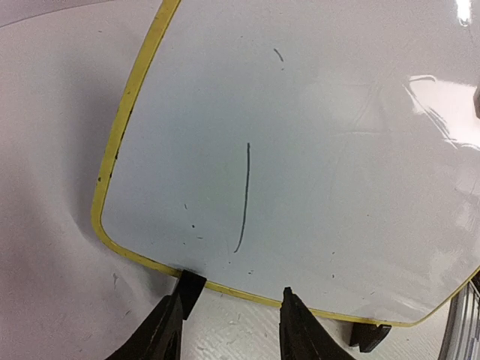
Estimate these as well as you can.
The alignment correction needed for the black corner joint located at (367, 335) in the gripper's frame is 109 mm to the right and 100 mm down.
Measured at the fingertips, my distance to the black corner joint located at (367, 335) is 150 mm.
